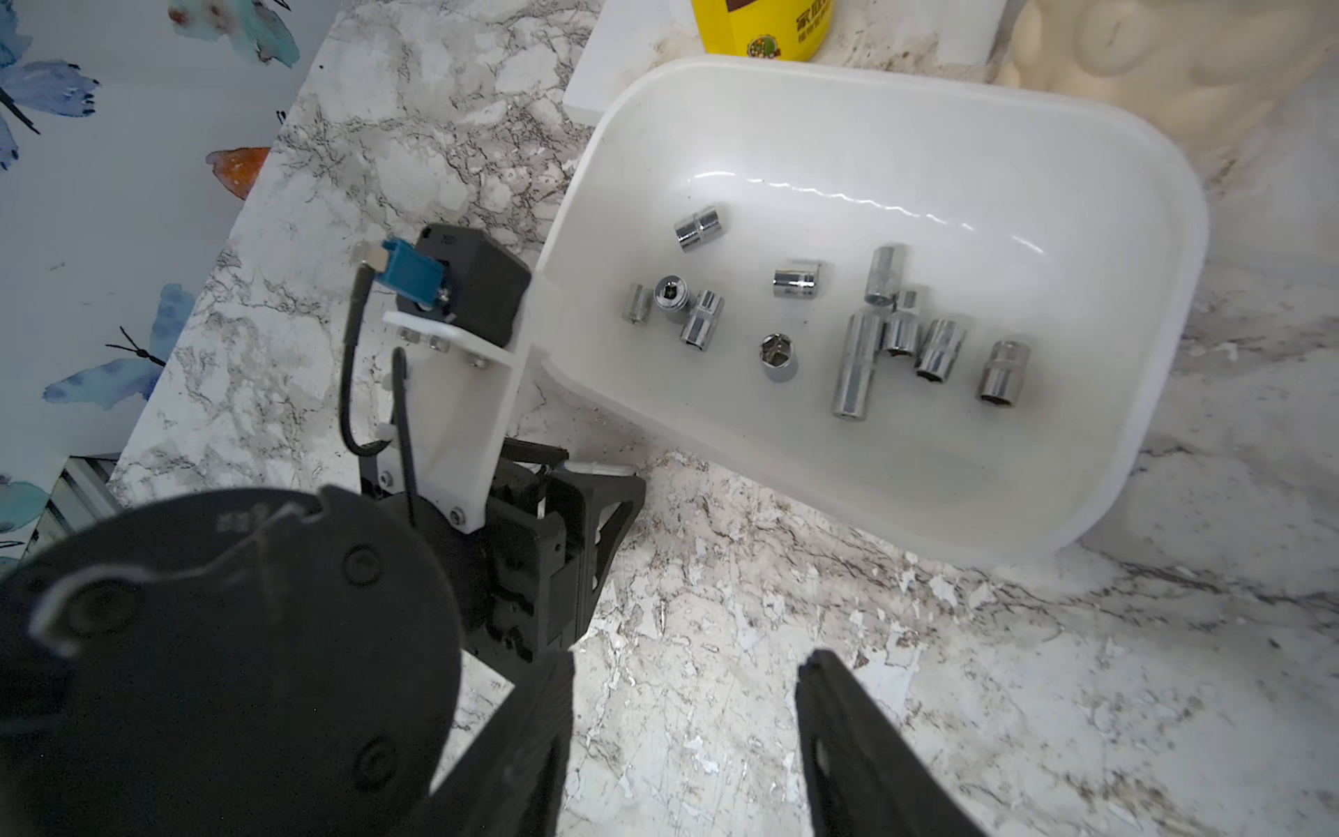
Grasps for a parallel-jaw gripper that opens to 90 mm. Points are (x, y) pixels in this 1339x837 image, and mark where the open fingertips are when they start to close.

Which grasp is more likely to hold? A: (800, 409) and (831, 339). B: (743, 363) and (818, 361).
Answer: B

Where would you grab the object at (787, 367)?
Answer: [[745, 377], [817, 344]]

